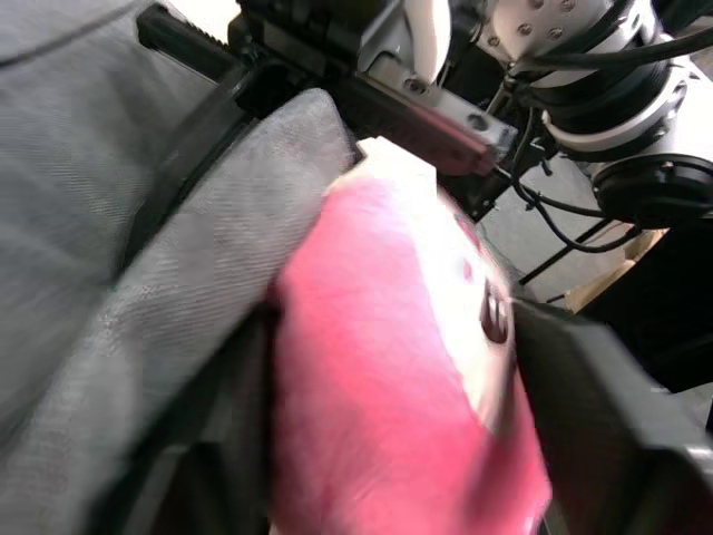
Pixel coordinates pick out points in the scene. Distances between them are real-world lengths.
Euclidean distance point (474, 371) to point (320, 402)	2.7 centimeters.
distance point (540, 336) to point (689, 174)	20.3 centimeters.
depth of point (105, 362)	6.5 centimeters.
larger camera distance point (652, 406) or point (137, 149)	Point (137, 149).
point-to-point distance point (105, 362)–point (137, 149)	8.5 centimeters.
